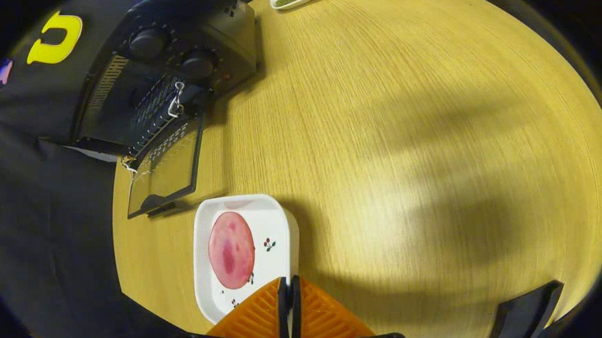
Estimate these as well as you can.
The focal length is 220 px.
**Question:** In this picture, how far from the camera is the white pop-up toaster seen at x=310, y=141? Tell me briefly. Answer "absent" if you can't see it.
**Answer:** absent

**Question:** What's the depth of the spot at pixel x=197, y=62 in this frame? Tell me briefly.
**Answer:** 18.7 centimetres.

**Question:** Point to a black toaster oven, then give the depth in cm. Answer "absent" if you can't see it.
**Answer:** x=174, y=70, 19.6 centimetres

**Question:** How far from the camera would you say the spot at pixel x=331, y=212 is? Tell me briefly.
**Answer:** About 17.6 centimetres from the camera.

